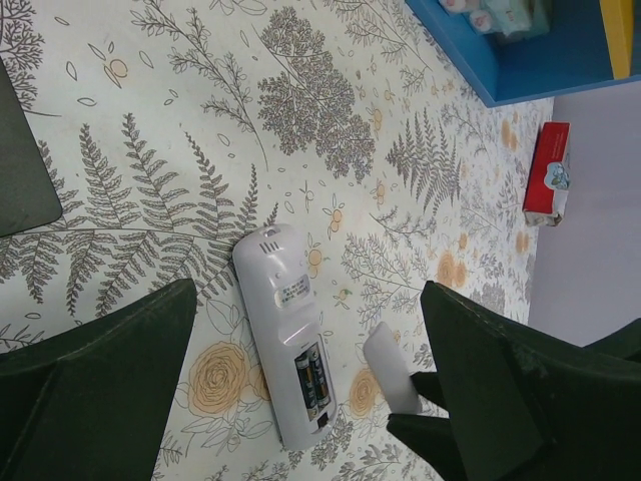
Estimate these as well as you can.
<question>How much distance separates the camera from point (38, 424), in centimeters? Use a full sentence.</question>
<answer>The depth of point (38, 424) is 6.6 centimeters.</answer>
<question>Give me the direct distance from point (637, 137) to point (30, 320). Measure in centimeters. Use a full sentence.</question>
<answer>Point (637, 137) and point (30, 320) sit about 92.0 centimeters from each other.</answer>
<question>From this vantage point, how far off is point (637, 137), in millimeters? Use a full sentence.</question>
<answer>The distance from the camera to point (637, 137) is 705 millimeters.</answer>
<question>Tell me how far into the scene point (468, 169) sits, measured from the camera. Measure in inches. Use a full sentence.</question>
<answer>The depth of point (468, 169) is 18.0 inches.</answer>
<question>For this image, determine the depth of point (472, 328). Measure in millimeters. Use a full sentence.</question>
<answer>Point (472, 328) sits 104 millimeters from the camera.</answer>
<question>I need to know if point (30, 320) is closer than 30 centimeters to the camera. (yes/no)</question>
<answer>yes</answer>
